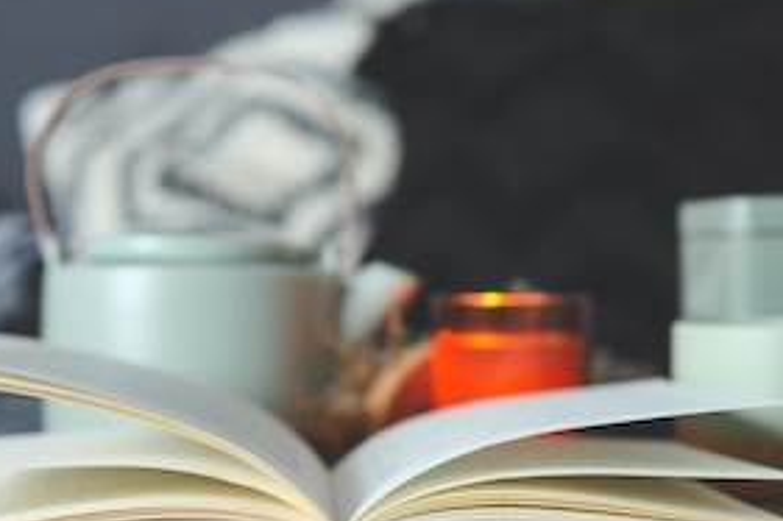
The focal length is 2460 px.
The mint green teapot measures 6 in across.
